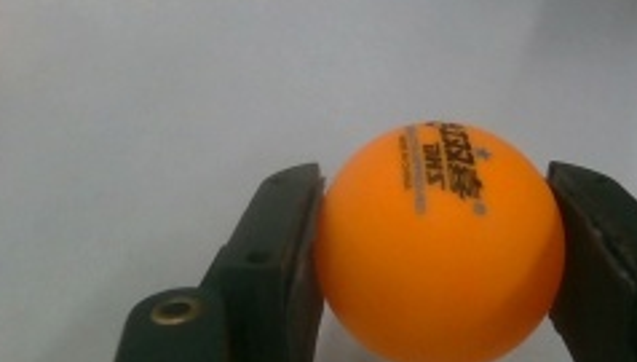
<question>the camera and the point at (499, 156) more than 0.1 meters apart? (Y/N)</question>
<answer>N</answer>
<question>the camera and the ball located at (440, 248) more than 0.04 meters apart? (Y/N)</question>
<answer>Y</answer>
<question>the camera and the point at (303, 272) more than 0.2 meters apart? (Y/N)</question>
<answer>N</answer>
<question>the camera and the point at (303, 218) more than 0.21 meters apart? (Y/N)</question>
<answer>N</answer>
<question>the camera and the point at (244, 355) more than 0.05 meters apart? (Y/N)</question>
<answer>Y</answer>
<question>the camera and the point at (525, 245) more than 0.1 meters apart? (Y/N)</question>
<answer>N</answer>
